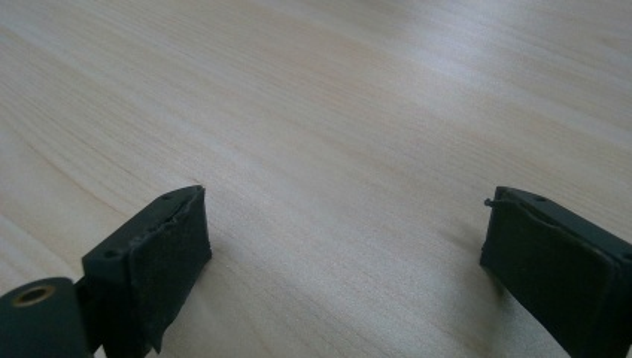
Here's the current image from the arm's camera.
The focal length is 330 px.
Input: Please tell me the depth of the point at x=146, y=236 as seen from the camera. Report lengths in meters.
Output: The point at x=146, y=236 sits about 0.060 m away.
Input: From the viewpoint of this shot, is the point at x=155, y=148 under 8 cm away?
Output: no
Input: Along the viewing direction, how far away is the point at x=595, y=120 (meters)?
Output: Close to 0.126 m.
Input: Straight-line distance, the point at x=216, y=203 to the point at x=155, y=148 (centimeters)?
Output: About 3.5 cm, straight-line.
